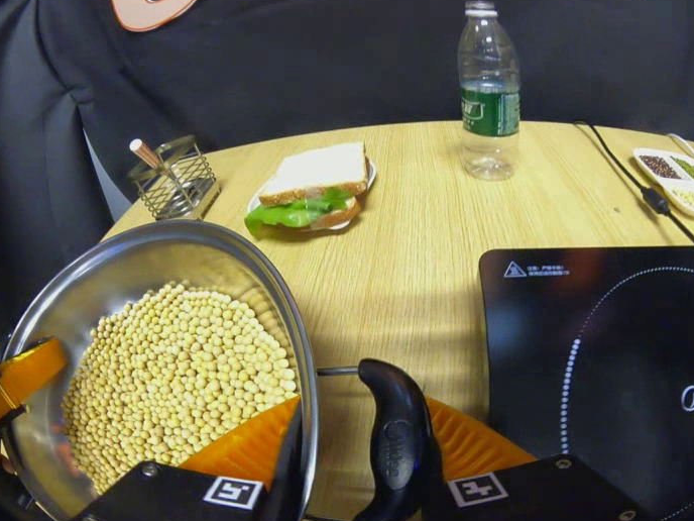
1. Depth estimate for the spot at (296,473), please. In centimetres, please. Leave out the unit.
7.9
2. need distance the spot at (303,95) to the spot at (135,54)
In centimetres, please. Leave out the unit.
38.2
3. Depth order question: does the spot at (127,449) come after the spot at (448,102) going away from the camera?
nope
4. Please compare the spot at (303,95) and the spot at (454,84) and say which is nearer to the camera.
spot at (454,84)
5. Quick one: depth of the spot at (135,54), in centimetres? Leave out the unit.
39.8
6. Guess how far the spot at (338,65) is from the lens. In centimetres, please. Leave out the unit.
48.3
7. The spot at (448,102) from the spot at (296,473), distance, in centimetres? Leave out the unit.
60.8
